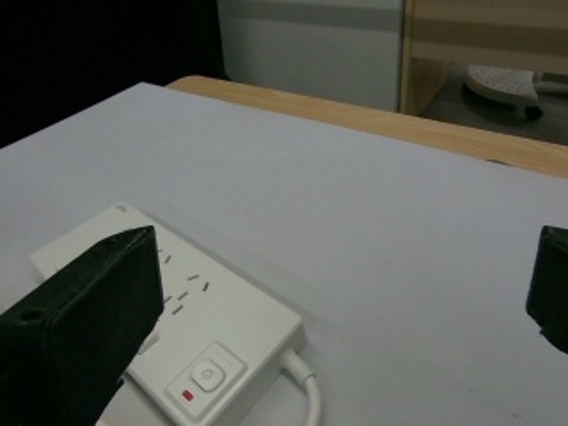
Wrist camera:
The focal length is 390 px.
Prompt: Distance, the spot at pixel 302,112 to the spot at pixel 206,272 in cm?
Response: 32.2

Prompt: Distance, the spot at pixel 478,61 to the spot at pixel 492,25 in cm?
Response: 11.6

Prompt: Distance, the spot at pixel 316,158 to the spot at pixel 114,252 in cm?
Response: 34.3

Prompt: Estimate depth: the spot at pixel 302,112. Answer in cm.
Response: 52.7

